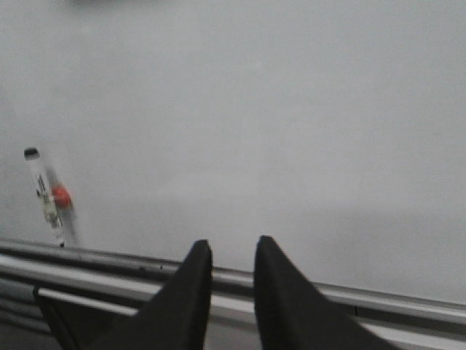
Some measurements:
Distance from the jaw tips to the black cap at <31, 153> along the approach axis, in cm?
28.2 centimetres
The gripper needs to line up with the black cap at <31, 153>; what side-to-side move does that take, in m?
left by 0.222 metres
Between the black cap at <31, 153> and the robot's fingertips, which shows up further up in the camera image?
the black cap at <31, 153>
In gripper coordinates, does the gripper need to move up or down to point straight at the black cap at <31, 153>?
down
